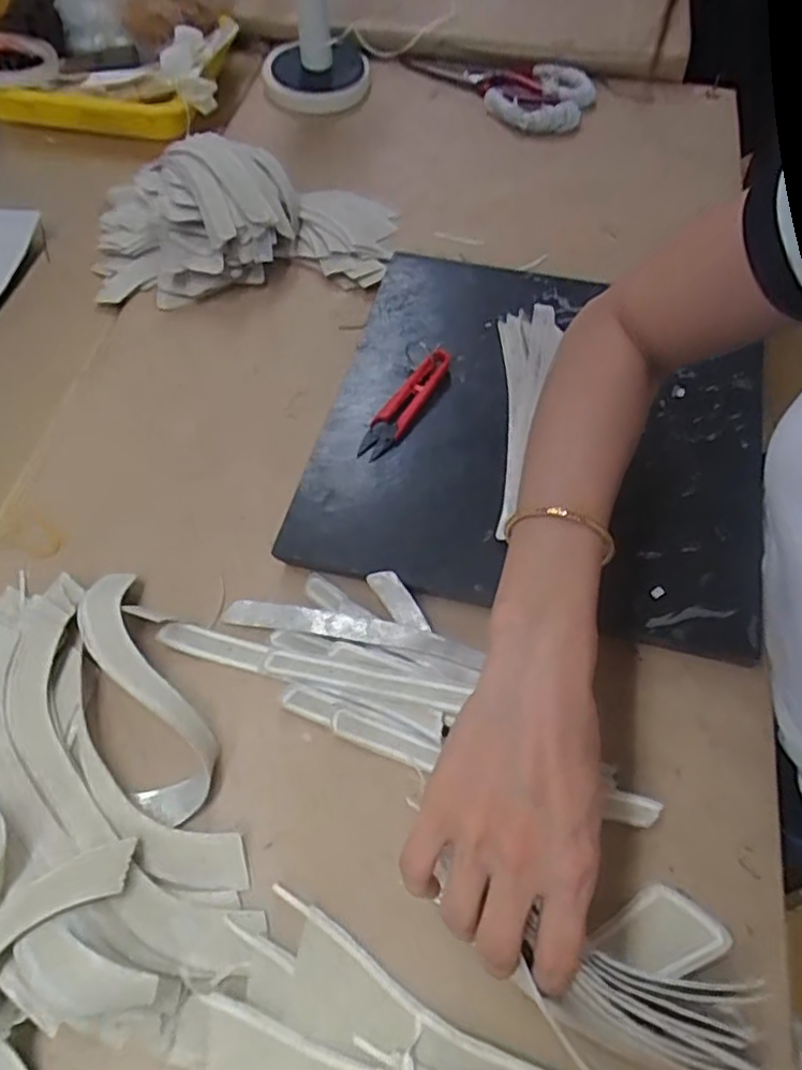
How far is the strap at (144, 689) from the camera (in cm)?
42.4
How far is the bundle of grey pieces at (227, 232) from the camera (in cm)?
63.6
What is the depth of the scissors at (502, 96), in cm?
75.7
